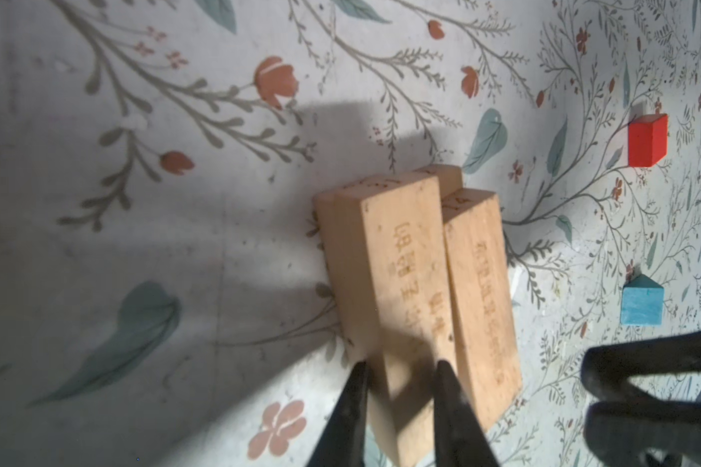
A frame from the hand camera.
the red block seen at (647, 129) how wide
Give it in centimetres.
Something like 2.7 cm.
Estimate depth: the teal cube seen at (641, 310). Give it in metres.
I'd estimate 0.265 m.
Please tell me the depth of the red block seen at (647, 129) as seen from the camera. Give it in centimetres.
I'd say 23.3 cm.
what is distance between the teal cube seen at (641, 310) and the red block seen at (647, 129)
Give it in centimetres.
Best guess: 13.3 cm.
